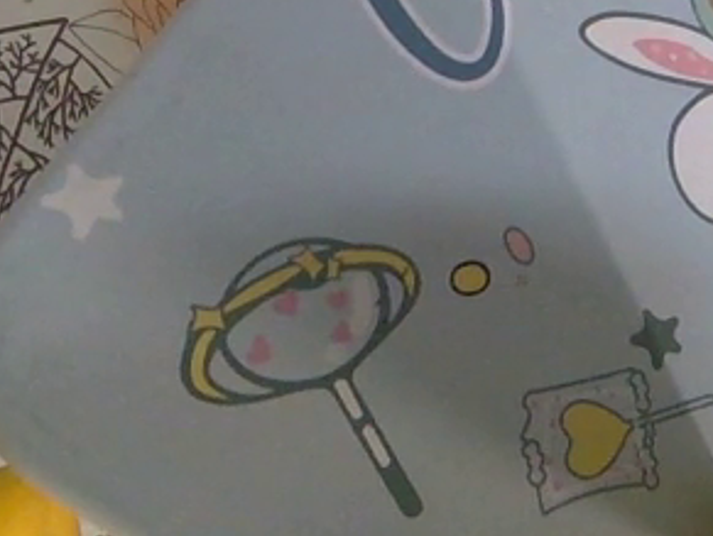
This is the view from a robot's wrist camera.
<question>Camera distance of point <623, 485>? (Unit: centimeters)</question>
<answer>~9.6 cm.</answer>
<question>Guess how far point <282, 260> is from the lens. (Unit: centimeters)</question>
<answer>~8.4 cm.</answer>
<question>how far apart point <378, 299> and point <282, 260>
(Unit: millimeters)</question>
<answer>~10 mm.</answer>
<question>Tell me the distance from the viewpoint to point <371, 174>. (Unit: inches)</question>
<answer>~3.4 in.</answer>
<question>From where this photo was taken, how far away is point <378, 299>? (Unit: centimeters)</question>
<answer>~8.7 cm.</answer>
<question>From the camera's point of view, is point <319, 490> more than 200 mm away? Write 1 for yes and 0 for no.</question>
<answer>0</answer>
